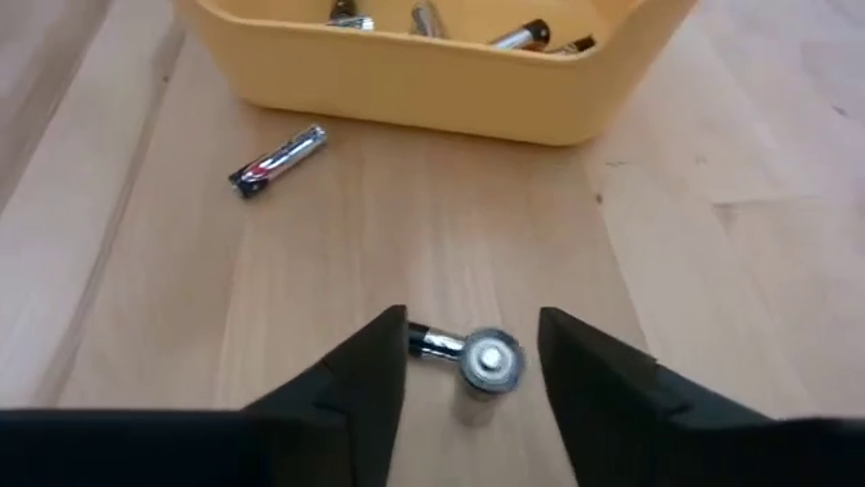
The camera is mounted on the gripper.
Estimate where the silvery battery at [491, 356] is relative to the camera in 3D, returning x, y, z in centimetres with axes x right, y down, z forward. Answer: (1.2, 2.3, 9.2)
